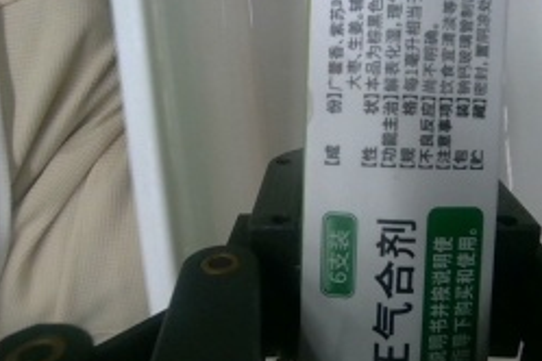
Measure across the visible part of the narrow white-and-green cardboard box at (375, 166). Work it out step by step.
Real size ≈ 2.8 cm
Endpoints: (305, 164), (494, 170)
Size in the image = sqrt((494 - 305)^2 + (170 - 164)^2) = 189 px
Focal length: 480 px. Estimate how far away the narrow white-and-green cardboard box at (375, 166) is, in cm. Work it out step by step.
Depth = focal length * real size / size in the image = 480 * 2.8 / 189 = 7.1 cm
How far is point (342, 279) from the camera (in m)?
0.072
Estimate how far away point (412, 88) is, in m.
0.070
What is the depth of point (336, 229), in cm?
7.2
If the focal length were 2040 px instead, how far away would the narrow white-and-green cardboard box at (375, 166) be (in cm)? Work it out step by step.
Depth = focal length * real size / size in the image = 2040 * 2.8 / 189 = 30.2 cm
